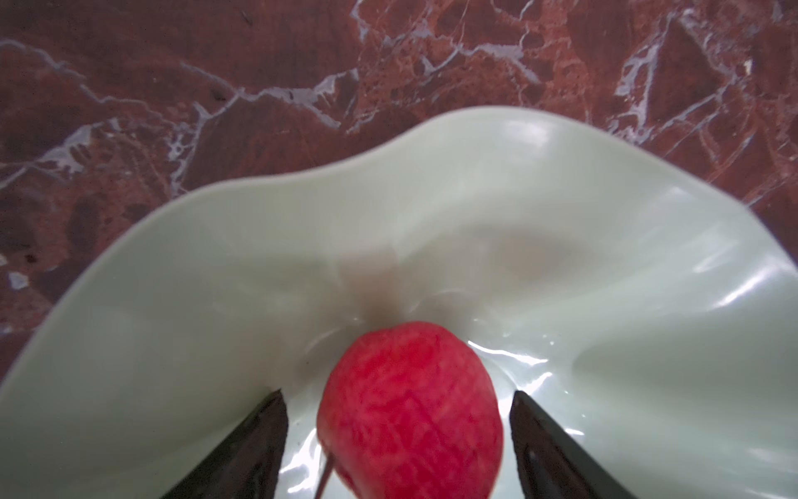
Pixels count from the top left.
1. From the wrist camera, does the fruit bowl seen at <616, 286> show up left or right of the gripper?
right
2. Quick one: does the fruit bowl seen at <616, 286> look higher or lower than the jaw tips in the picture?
higher
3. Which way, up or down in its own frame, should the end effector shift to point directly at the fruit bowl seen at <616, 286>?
up
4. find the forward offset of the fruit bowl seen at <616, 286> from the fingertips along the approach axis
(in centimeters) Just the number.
0.6
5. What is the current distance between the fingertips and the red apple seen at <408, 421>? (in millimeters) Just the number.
26
